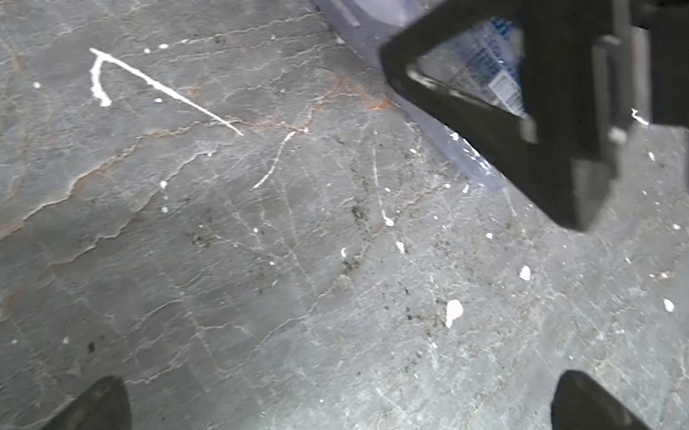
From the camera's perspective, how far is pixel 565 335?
248 mm

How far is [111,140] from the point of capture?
0.583 feet

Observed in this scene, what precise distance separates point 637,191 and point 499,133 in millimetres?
234

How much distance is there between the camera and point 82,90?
17.7 centimetres

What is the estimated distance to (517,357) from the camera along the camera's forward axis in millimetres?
233

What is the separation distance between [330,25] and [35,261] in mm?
165

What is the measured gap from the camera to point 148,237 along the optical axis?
17.7 cm

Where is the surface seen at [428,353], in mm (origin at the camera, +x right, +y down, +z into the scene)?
(38, 57, 214)

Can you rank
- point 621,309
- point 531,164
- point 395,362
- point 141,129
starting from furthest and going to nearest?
point 621,309, point 395,362, point 141,129, point 531,164

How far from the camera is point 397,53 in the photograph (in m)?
0.14

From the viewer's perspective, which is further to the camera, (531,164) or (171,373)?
(171,373)

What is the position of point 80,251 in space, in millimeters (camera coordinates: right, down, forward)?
(-96, 11, 167)

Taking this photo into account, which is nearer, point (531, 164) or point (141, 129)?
point (531, 164)

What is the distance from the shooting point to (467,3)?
0.369 ft

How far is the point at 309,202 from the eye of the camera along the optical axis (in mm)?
206

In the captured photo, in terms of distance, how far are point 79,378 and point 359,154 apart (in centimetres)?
14.0

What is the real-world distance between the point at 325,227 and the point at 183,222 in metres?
0.06

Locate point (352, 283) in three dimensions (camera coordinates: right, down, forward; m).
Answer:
(0.004, 0.027, 0.206)

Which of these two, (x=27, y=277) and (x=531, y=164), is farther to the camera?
(x=27, y=277)

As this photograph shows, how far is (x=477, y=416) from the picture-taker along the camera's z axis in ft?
0.71

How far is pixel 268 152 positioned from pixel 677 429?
263 mm

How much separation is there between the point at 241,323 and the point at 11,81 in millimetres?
125

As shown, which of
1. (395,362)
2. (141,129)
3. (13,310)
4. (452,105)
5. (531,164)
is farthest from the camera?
(395,362)
